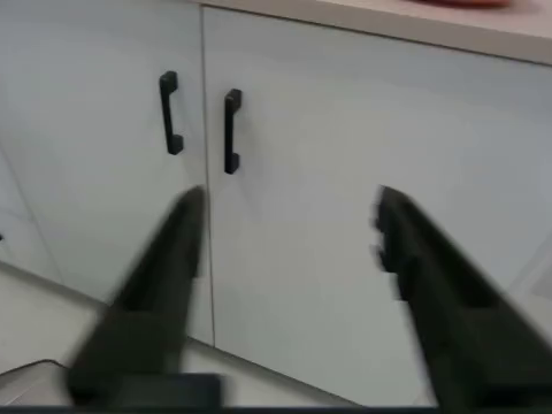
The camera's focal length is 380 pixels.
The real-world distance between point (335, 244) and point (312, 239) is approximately 3 cm.
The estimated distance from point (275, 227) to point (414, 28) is 29 cm.
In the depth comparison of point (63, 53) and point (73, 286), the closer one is point (63, 53).
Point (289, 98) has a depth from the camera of 38 cm.
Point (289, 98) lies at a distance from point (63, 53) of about 30 cm.
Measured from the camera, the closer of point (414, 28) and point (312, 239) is point (414, 28).
